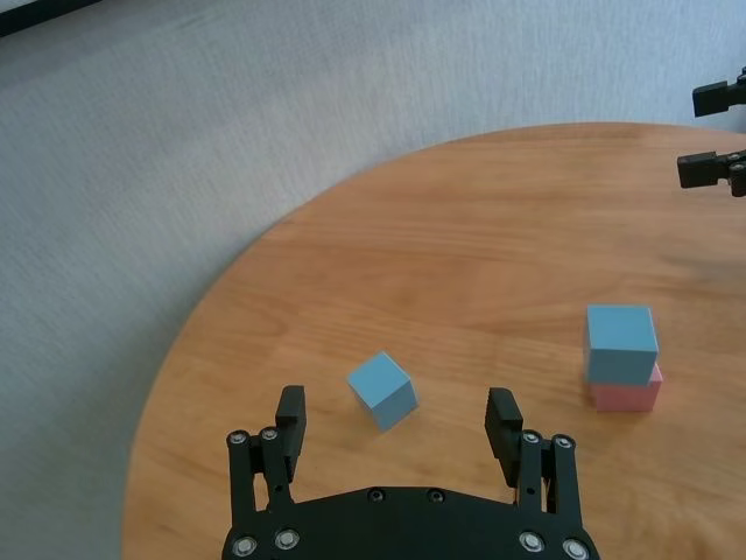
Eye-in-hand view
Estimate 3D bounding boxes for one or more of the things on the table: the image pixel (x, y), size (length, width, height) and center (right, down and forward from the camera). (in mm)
- pink cube: [607, 397], [33, 7, 32], [138, 64, 250] mm

